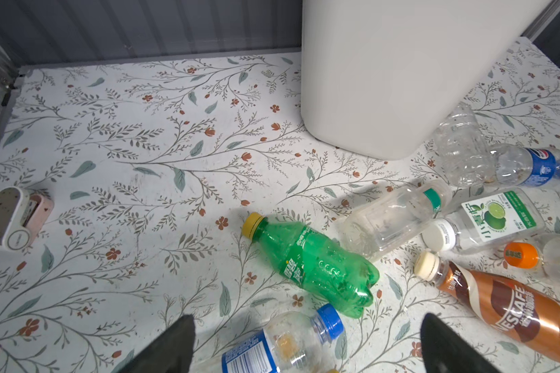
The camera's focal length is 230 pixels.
**Question:** If the robot picked up the green bottle at (311, 265) and carried it over to the blue-labelled bottle at (262, 360), would it move up or down in the image?
**Answer:** Down.

**Question:** From the camera's view, is the blue-labelled bottle at (262, 360) positioned to the right of the gripper? Write 1 for yes and 0 for no.
**Answer:** 0

